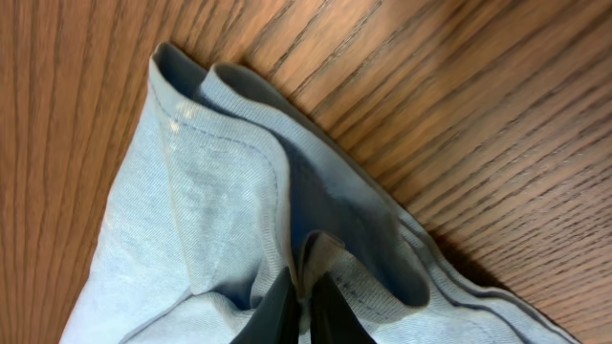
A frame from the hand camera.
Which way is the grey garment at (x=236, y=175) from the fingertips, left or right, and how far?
left 2.4 cm
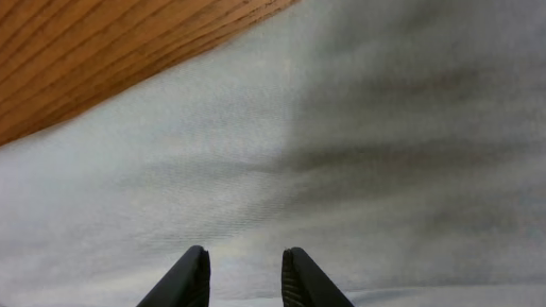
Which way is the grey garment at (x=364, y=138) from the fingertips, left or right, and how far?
right 5.2 cm
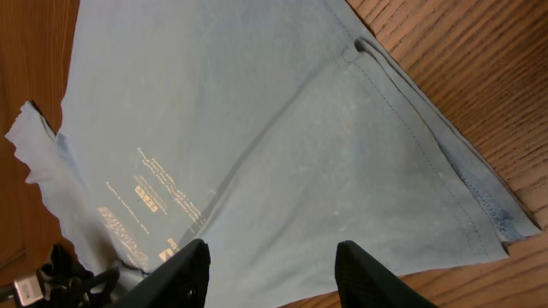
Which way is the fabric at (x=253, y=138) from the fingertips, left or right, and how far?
left 1.6 cm
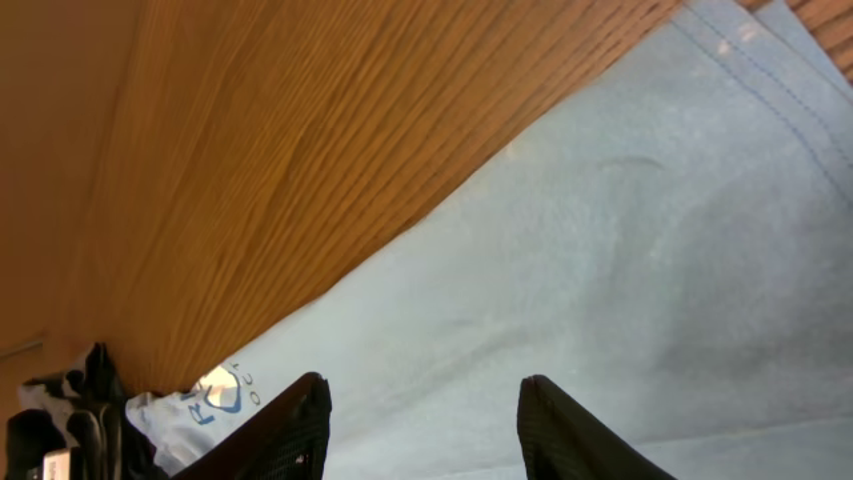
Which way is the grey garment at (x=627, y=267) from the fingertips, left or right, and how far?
right 8.8 cm
